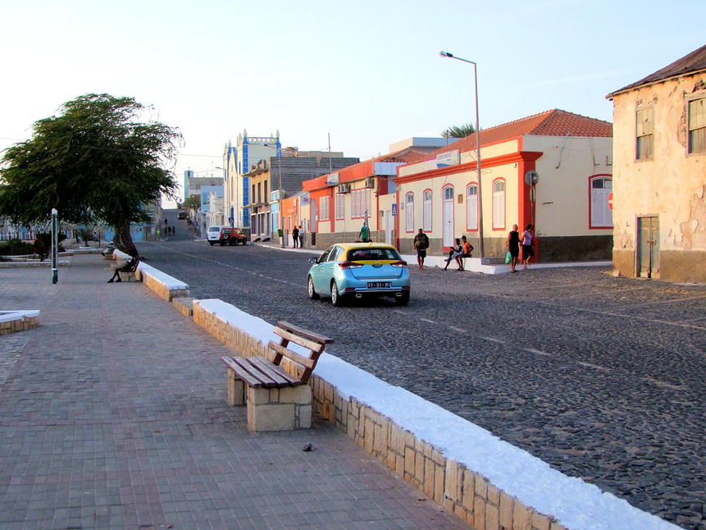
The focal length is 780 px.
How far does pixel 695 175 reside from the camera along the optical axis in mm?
21623

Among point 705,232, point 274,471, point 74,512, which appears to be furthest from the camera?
point 705,232

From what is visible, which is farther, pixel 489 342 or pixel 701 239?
pixel 701 239

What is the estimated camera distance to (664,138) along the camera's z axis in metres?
22.8

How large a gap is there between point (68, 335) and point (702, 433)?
31.5 feet

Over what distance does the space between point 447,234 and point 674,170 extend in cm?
1681

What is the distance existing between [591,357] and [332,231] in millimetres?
46251

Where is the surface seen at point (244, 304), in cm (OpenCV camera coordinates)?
(-248, 91, 1787)

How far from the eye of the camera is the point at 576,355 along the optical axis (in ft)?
34.2

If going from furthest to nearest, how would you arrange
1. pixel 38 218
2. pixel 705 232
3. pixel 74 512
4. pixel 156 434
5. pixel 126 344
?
pixel 38 218, pixel 705 232, pixel 126 344, pixel 156 434, pixel 74 512

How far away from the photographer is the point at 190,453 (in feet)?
19.0

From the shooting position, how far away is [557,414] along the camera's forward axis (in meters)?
6.98

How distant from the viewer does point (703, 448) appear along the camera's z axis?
5929mm

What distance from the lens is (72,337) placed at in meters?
12.3

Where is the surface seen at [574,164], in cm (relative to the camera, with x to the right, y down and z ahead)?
(907, -411, 3239)

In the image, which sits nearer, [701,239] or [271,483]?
[271,483]

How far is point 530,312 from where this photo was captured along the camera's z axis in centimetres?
1604

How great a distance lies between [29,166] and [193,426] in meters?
36.4

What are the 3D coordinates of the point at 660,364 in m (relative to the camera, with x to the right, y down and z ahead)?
(3.78, 1.23, 9.69)

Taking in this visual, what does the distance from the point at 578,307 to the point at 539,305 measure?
866mm

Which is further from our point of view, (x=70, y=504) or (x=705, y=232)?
(x=705, y=232)

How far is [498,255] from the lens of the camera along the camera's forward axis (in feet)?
111

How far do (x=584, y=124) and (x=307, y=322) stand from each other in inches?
941
